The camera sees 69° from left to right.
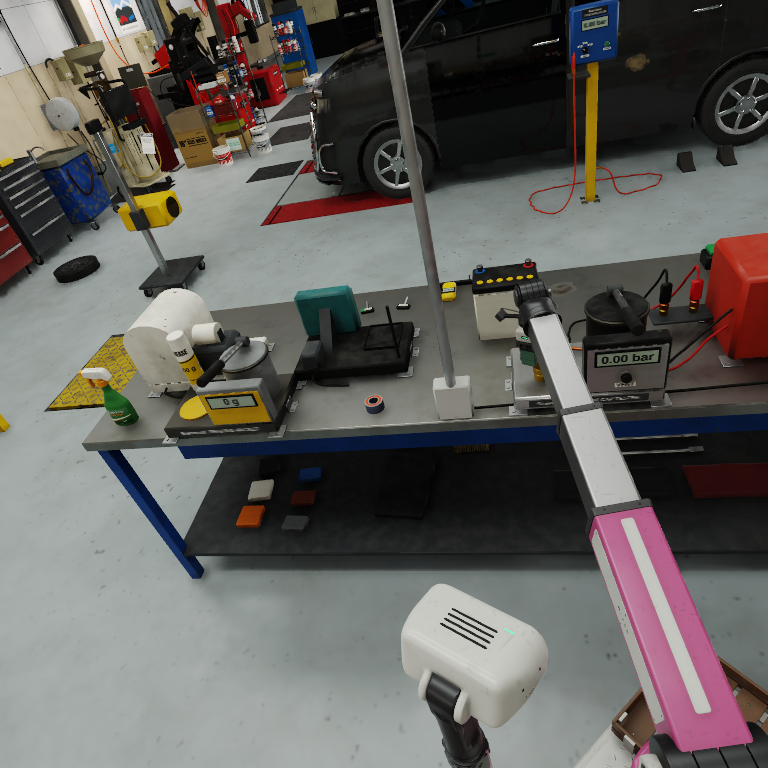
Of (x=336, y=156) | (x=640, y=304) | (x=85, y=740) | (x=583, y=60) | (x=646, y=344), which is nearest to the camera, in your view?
(x=646, y=344)

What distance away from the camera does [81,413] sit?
3.59 meters

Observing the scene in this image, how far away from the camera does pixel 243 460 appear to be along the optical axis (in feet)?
8.63

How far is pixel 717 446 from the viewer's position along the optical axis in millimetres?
2127

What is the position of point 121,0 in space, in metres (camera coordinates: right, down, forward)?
(-3.953, -5.775, 8.373)

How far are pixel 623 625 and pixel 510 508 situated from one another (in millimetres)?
1183

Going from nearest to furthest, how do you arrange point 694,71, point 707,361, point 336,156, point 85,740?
point 707,361 → point 85,740 → point 694,71 → point 336,156

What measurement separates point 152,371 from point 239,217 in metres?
4.47

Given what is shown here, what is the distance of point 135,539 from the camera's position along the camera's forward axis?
8.624 feet

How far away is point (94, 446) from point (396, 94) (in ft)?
4.83

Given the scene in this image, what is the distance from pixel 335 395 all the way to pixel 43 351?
12.092 feet

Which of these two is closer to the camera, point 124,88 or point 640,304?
point 640,304

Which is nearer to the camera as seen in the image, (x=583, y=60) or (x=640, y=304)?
(x=640, y=304)

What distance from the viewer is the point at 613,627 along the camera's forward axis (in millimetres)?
1863

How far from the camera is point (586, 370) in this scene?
4.624 feet

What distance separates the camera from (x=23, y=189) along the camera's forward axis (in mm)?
5797

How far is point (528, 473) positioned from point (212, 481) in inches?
55.63

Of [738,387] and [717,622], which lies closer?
[738,387]

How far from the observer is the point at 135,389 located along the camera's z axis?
80.45 inches

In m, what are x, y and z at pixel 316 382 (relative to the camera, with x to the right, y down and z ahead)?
(-0.219, -0.005, 1.808)

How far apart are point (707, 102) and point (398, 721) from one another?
198.38 inches

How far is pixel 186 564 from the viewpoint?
2.31 m

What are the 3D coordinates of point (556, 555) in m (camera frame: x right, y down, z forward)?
(0.655, 0.651, 2.112)
